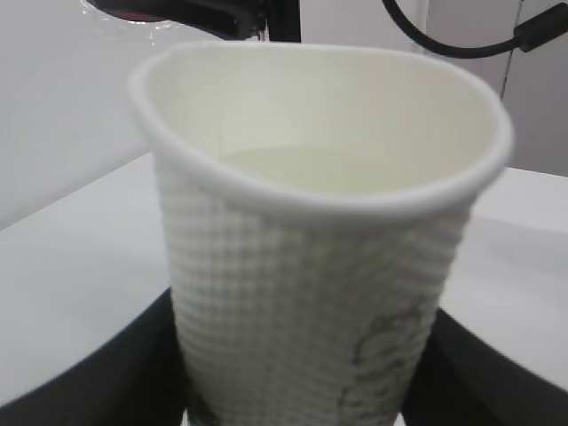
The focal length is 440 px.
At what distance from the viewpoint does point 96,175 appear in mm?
616

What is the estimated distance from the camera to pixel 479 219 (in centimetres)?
48.6

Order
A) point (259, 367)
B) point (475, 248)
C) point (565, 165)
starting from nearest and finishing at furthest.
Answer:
point (259, 367)
point (475, 248)
point (565, 165)

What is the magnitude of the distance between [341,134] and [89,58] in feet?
1.765

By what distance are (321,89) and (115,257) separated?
383 millimetres

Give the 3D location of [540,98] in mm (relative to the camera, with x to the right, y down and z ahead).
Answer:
(872, -342, 1501)

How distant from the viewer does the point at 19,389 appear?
31.0 centimetres

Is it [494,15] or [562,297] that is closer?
[562,297]

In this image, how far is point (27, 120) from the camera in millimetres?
507

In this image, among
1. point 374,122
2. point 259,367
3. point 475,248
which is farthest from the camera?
point 475,248

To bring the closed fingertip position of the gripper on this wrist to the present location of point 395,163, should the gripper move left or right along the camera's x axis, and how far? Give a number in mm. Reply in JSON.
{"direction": "right", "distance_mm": 26}

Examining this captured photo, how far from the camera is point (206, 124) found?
0.112m

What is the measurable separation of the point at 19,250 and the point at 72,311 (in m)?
0.134

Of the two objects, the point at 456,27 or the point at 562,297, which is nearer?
the point at 562,297

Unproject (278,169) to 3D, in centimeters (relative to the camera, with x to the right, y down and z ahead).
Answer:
(-0.2, -0.8, 12.5)

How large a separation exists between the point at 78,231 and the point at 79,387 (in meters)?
0.459

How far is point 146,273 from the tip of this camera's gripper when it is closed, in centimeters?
32.7

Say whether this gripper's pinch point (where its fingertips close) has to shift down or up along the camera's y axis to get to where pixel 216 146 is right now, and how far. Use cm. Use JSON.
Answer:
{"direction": "up", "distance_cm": 4.6}

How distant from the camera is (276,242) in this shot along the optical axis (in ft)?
0.194

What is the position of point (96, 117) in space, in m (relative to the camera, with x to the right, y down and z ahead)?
(-0.253, -0.109, 0.592)

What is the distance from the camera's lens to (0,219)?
1.669 feet

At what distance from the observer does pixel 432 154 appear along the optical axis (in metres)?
0.103

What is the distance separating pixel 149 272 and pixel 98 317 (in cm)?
6.4

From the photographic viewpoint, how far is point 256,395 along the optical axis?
0.254 ft

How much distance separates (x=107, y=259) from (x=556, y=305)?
0.411 metres

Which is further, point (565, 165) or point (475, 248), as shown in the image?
point (565, 165)

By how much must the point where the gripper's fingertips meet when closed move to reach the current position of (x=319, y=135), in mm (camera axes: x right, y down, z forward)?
(8, -49, 1)
